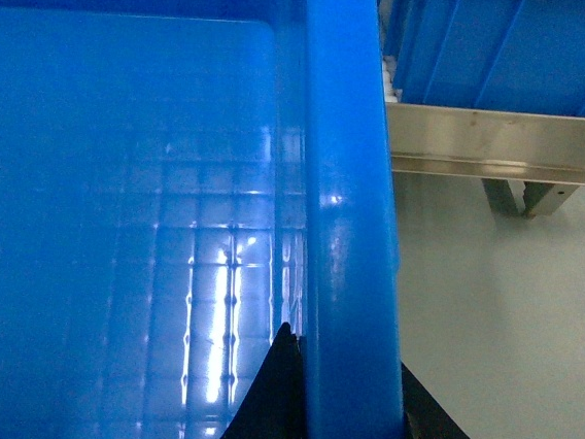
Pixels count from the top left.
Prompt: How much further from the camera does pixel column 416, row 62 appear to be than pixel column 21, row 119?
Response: Roughly 23.6 cm farther from the camera.

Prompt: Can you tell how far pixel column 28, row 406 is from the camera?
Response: The depth is 19.7 cm.

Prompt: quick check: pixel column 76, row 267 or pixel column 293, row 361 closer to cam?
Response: Should be pixel column 293, row 361.

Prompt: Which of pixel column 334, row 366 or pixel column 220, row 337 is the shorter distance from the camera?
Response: Pixel column 334, row 366 is nearer.

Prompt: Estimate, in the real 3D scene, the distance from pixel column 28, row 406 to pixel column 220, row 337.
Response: Just about 9.8 cm.

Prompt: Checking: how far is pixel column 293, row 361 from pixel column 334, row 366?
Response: Looks like 1.1 cm.

